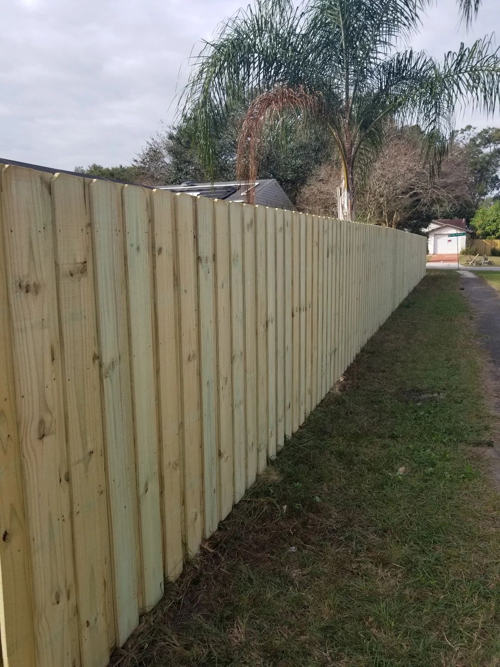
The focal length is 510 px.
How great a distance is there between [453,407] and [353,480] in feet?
6.17

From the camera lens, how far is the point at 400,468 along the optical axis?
11.7ft

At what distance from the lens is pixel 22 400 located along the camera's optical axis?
1.42 metres

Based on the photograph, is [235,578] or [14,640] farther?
[235,578]

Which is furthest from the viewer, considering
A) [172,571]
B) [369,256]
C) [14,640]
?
[369,256]

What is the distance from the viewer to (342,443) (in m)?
3.98

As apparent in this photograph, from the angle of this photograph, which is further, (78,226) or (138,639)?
(138,639)

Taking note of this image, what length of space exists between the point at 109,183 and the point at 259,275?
1577mm

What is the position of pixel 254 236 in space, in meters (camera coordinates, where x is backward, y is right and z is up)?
(-3.13, 0.03, 0.59)

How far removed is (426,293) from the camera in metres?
15.4

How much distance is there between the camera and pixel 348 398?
5.10 metres

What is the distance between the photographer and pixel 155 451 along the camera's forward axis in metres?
2.11

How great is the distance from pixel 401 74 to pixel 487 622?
8.59 meters

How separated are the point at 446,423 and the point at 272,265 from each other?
2.19 m

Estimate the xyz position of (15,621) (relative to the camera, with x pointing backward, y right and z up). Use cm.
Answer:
(-143, -65, -80)

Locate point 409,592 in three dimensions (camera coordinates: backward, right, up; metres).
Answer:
(-2.34, 0.73, -1.18)

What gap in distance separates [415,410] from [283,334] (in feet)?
5.76

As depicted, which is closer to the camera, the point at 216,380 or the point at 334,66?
the point at 216,380

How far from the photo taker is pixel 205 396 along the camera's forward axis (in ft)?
8.46

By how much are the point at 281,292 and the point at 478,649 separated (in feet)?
7.74

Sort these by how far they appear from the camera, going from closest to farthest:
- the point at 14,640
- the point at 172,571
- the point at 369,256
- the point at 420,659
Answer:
the point at 14,640 → the point at 420,659 → the point at 172,571 → the point at 369,256

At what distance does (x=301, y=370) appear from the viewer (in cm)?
427

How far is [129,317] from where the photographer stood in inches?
74.4
